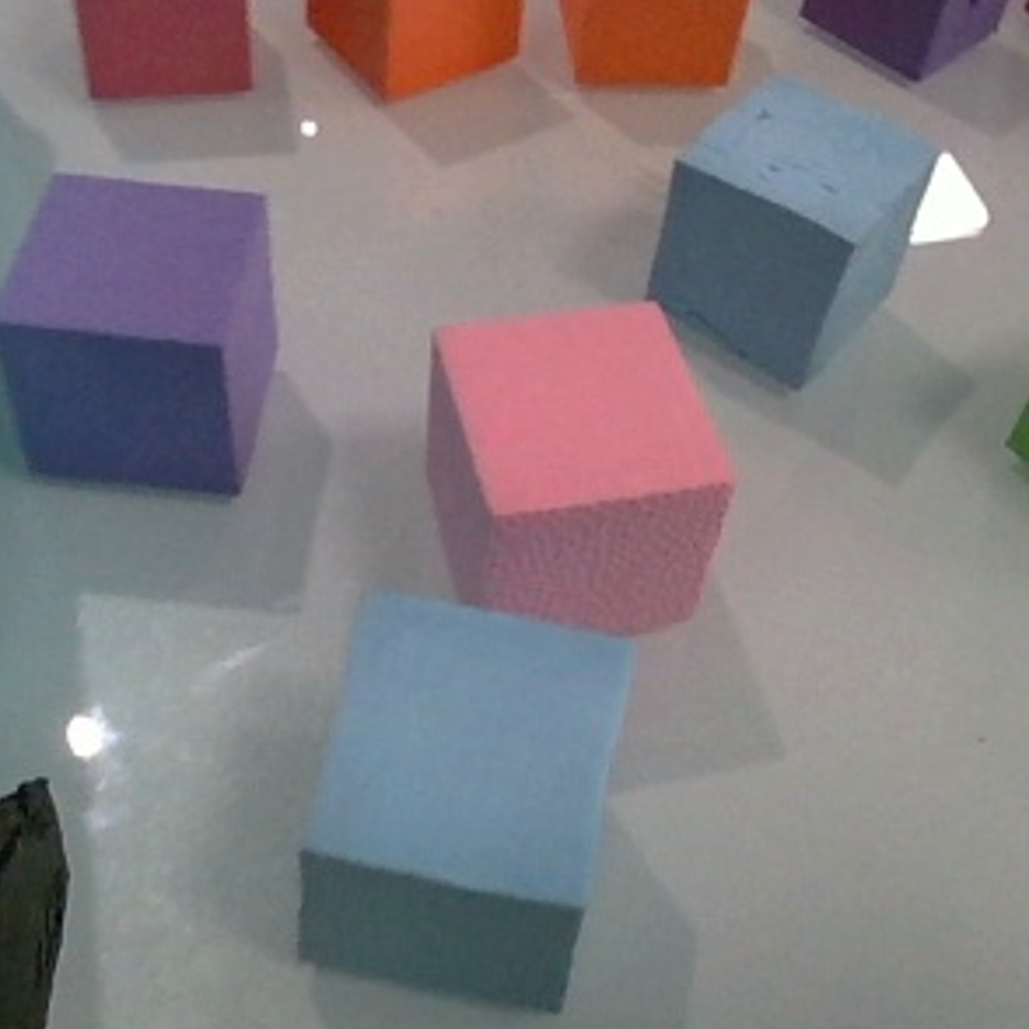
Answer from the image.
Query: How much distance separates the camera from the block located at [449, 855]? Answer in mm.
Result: Around 260 millimetres.
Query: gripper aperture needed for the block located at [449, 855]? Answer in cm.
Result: I'd estimate 5.3 centimetres.
